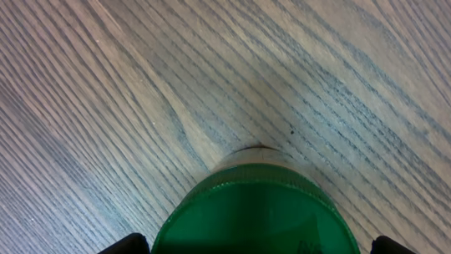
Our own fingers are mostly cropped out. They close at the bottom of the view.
What two moves in the plane normal to the approach direction would put the TCP in line with the green plastic lid located at (x=255, y=242)? Report lengths in cm. Reply in plain English. The offset is 0.1 centimeters left and 1.3 centimeters up.
